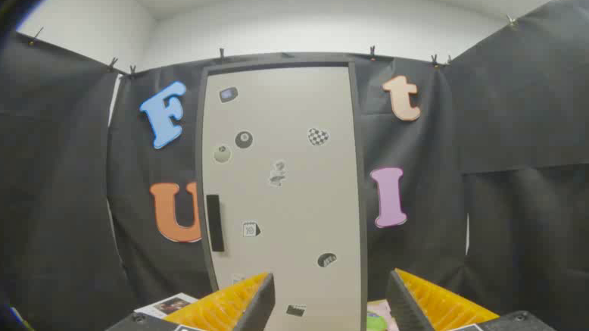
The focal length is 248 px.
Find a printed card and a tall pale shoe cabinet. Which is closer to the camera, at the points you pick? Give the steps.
Printed card: pixel (167, 304), depth ≈ 69.6 cm
Tall pale shoe cabinet: pixel (282, 200), depth ≈ 53.6 cm
Depths: 53.6 < 69.6
Closer: tall pale shoe cabinet
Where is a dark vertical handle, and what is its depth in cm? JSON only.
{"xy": [215, 222], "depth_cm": 52.2}
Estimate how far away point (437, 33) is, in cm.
159.6
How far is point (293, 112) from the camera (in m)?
0.535
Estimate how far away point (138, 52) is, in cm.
139.5
